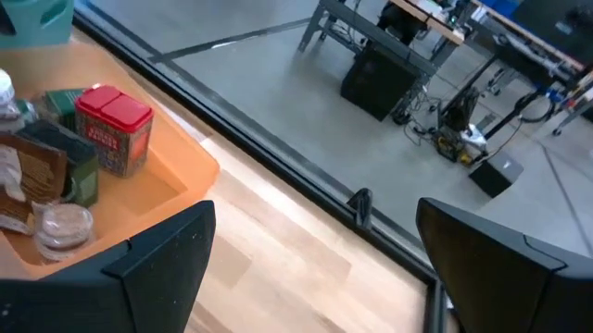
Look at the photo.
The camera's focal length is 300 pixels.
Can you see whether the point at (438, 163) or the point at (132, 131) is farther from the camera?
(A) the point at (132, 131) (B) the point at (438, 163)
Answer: (B) the point at (438, 163)
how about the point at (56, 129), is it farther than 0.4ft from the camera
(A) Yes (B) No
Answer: (A) Yes
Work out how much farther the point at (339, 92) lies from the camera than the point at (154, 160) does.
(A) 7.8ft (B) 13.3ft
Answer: (A) 7.8ft
